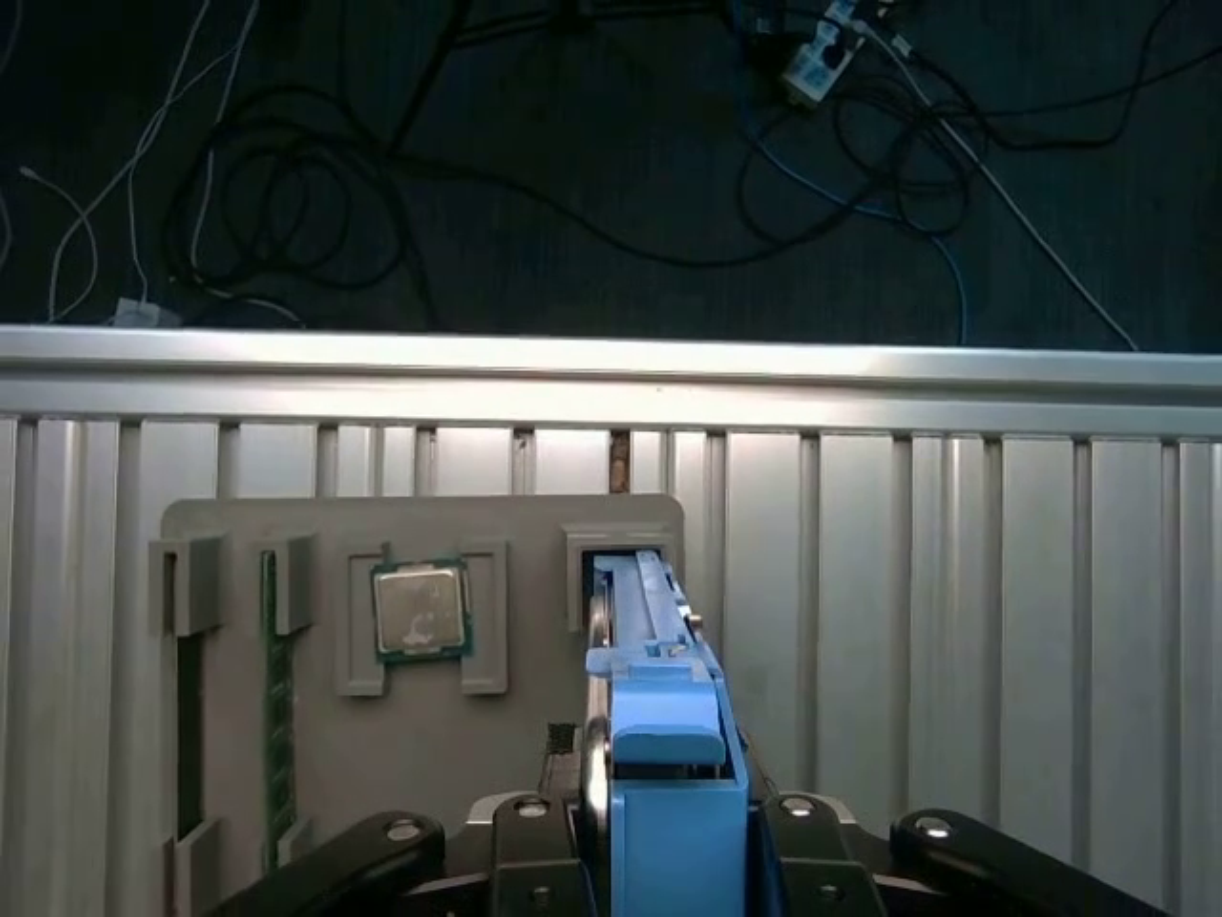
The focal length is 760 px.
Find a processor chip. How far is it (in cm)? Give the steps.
Position in the image: (422, 616)
Edges: (417, 561), (424, 657)
Apparent size = √((424 - 417)² + (657 - 561)²) = 96 px
Actual size ≈ 3.6 cm
Depth = focal length · actual size / apparent size = 760 · 3.6 / 96 = 28.5 cm
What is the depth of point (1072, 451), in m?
0.323
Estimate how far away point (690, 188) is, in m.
1.175
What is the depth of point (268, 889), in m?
0.091
